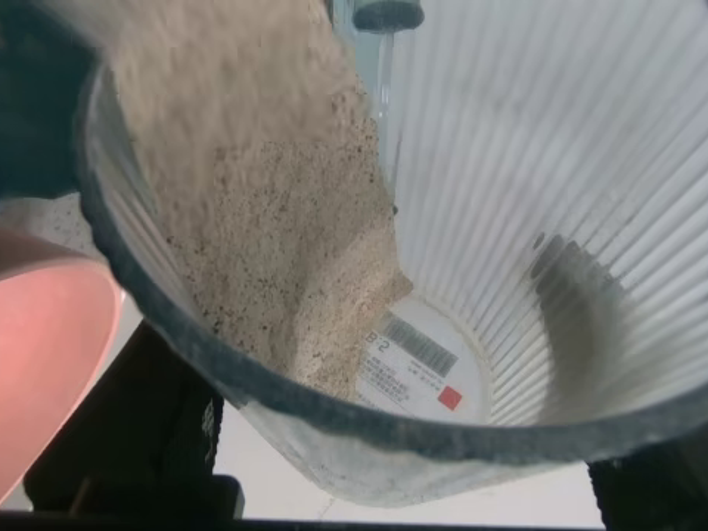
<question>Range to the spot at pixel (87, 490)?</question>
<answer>About 0.063 m</answer>
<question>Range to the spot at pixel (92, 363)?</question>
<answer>About 0.193 m</answer>
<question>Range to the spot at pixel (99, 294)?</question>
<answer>About 0.171 m</answer>
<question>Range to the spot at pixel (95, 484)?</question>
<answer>About 0.064 m</answer>
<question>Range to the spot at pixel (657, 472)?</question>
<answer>About 0.074 m</answer>
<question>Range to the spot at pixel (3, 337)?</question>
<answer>About 0.181 m</answer>
